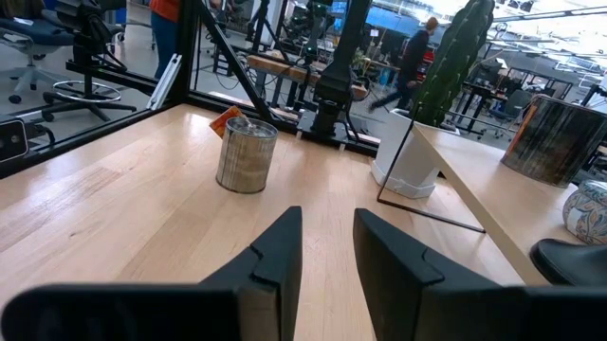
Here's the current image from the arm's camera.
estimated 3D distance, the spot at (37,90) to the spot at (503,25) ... 4.9 m.
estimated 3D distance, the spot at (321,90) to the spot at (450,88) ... 0.3 m.
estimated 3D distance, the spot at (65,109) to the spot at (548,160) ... 2.7 m.
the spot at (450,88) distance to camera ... 0.5 m.
